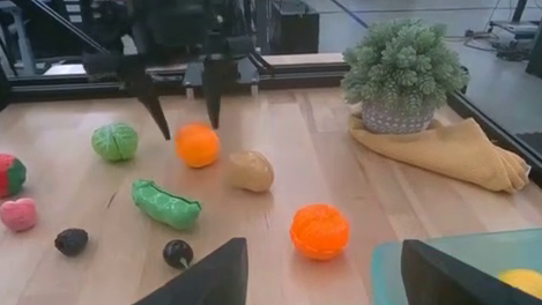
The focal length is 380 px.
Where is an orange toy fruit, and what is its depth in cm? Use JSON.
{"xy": [319, 229], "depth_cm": 32.2}
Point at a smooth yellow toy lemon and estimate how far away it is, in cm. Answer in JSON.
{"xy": [527, 280], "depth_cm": 26.6}
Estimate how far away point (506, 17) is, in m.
3.743
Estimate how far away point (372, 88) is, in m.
0.439
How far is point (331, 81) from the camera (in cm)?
66.3
